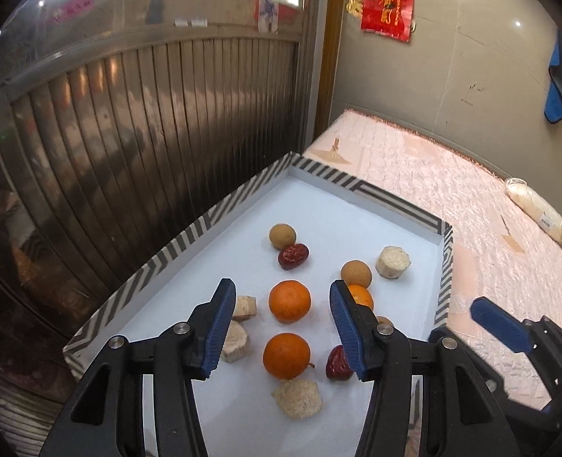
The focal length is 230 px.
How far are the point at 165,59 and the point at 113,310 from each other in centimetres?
27.6

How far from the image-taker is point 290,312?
15.6cm

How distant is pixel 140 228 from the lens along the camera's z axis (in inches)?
10.84

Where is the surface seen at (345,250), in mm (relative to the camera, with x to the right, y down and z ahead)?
(65, 22, 225)

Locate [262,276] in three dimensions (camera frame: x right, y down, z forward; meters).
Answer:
(-0.016, 0.042, 0.199)

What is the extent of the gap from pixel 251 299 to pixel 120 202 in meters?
0.207

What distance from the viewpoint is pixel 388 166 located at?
0.363m

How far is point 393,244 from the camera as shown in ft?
0.767

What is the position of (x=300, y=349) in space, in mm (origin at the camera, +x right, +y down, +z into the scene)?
(13, 77, 132)

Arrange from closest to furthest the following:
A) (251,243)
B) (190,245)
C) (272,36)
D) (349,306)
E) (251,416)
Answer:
(349,306), (251,416), (190,245), (251,243), (272,36)

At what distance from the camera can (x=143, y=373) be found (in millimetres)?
61

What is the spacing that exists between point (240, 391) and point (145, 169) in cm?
26.8

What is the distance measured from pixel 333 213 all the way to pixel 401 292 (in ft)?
0.386

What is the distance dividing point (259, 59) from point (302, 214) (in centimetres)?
33.9

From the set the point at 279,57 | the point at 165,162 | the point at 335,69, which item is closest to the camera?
the point at 165,162

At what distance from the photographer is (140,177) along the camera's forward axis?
0.248m

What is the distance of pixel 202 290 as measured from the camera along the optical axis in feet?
0.604

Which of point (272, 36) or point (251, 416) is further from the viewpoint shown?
point (272, 36)

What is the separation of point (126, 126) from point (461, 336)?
0.419m

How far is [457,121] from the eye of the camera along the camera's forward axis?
538 millimetres

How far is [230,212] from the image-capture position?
228 millimetres

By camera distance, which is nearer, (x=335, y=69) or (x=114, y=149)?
(x=114, y=149)

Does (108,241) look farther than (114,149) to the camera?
Yes
